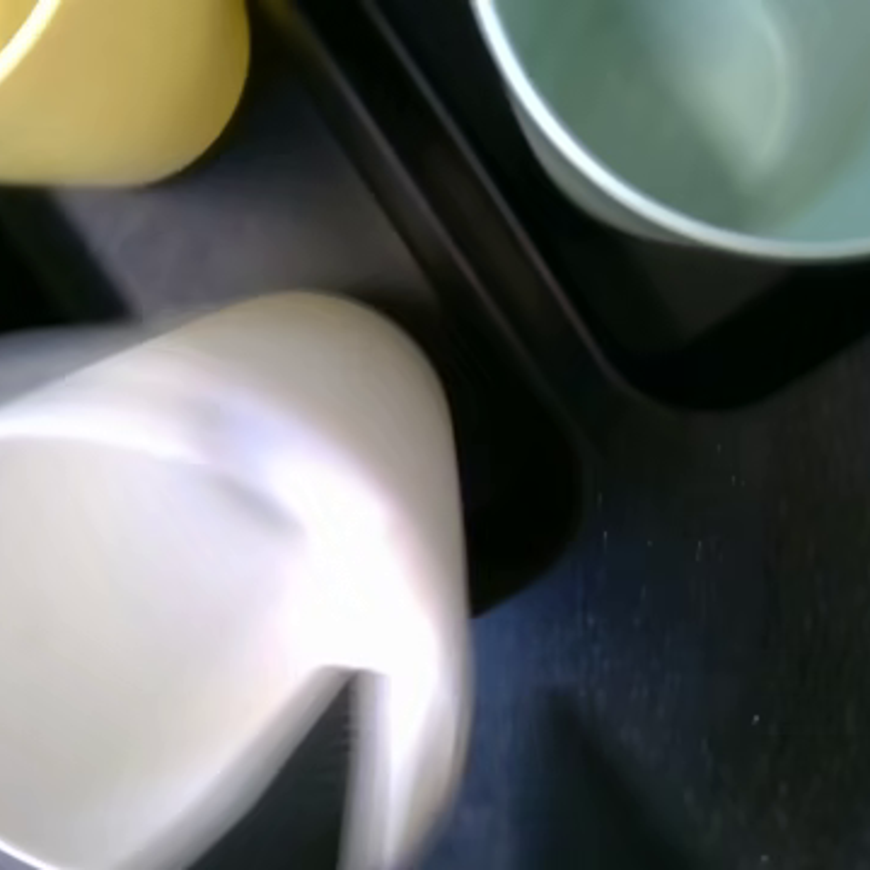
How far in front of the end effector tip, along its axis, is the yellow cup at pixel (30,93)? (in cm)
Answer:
around 2.2 cm
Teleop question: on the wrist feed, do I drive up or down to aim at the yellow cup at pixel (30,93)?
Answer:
up
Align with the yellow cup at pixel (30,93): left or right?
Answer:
left
